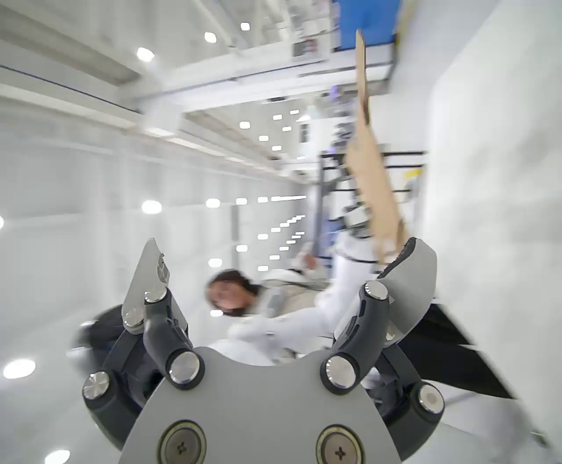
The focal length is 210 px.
Query: The spot at column 306, row 50 is it farther from camera than the spot at column 478, row 133? Write 1 for yes and 0 for no.
Result: 1
Query: I need to know if the spot at column 242, row 80 is closer than 5.5 m to the camera. Write 1 for yes and 0 for no.
Result: 1
Query: please estimate depth for the spot at column 343, row 55
Result: 3.43 m
Query: Which has more distance from the camera: the spot at column 313, row 47 or the spot at column 473, row 21?
Result: the spot at column 313, row 47
Query: Work out how far the spot at column 176, row 118 is from the spot at column 343, row 55.
Result: 3.35 m
Query: Check whether the distance from the camera to the spot at column 176, row 118 is below 2 m. Write 1 for yes and 0 for no.
Result: 0
Query: I'd like to know the distance between the spot at column 478, row 133 and the spot at column 306, row 50.
Result: 4.24 m
Query: I want to know how far the spot at column 473, row 21 is from the spot at column 313, row 47.
Result: 2.79 m
